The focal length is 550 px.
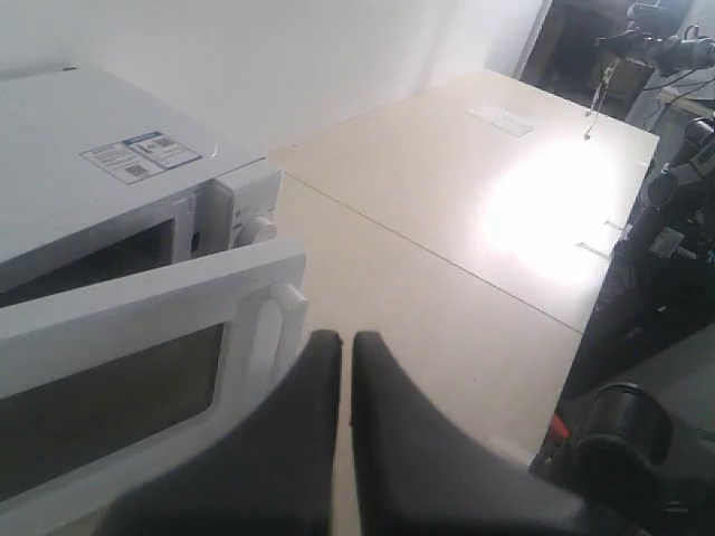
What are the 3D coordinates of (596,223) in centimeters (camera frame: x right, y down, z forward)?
(52.2, -4.2, 120.0)

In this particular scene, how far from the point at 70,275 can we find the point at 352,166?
76.1 centimetres

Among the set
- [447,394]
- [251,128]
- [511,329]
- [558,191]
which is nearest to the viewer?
[447,394]

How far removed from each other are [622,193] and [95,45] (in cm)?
119.4

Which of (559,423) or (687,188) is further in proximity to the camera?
(687,188)

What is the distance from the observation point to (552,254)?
3.459 feet

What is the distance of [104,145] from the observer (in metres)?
0.52

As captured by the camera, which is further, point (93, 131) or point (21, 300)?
point (93, 131)

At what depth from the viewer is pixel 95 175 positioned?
18.85 inches

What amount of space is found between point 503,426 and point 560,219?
0.61 m

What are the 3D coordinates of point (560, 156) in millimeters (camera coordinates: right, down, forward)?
(541, -228, 1459)

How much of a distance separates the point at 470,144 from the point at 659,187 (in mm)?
491

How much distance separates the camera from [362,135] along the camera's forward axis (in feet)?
4.23

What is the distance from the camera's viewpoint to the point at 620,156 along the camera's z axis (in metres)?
1.56

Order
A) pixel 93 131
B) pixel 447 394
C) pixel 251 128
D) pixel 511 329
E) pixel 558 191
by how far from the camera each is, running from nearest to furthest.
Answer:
1. pixel 93 131
2. pixel 447 394
3. pixel 511 329
4. pixel 251 128
5. pixel 558 191

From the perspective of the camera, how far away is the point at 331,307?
79.1 cm

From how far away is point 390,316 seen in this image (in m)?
0.80

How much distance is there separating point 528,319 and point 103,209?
65.7 centimetres

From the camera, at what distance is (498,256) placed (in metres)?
1.00

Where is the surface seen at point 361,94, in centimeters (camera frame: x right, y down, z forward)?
(1.5, -35.2, 130.3)

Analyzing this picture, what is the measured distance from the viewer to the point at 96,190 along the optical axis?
1.521 ft

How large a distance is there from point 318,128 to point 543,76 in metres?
2.02

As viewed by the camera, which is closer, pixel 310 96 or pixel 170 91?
pixel 170 91
